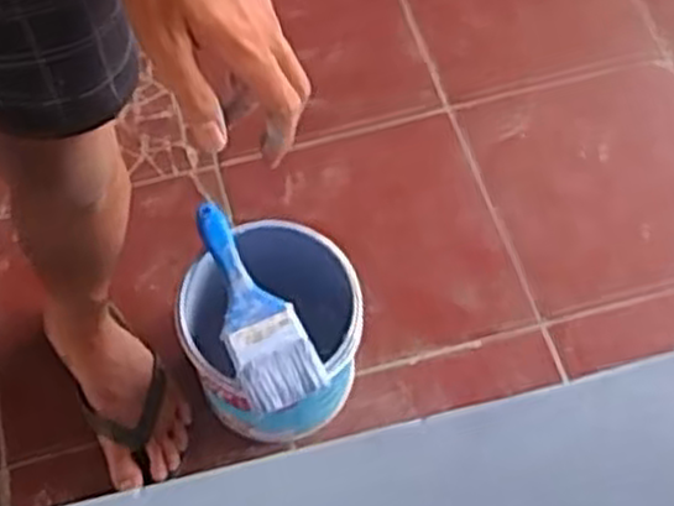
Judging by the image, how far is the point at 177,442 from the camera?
1.03m

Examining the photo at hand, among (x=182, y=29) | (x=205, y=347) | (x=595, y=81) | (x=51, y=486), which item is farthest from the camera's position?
(x=595, y=81)

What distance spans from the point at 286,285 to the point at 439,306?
284 mm

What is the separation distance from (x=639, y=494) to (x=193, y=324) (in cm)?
58.9

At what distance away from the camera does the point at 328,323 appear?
35.75 inches

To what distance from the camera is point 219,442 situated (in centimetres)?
105.9

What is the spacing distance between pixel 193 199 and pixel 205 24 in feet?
2.44

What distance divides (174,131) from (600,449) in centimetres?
93.1

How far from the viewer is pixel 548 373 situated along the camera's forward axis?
1.12 meters

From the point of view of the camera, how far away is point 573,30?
1363 mm

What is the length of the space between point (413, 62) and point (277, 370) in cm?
61.1

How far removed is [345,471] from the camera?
401mm

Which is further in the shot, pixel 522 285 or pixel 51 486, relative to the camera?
pixel 522 285

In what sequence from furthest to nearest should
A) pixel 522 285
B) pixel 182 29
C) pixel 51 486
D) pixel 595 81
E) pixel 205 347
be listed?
pixel 595 81
pixel 522 285
pixel 51 486
pixel 205 347
pixel 182 29

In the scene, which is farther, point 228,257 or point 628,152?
point 628,152

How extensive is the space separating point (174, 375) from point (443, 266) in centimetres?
36.1

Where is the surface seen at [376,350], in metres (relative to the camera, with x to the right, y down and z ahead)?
(0.045, 0.115, 1.119)

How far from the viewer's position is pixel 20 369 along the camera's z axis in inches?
43.80

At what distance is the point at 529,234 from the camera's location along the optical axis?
1193mm

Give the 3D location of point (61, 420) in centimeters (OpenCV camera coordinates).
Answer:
(-32.9, 19.8, 109.0)

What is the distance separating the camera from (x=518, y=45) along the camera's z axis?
1355 millimetres

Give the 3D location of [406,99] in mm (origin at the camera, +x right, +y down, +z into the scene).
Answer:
(96, -216, 1291)

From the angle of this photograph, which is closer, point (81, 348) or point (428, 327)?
point (81, 348)
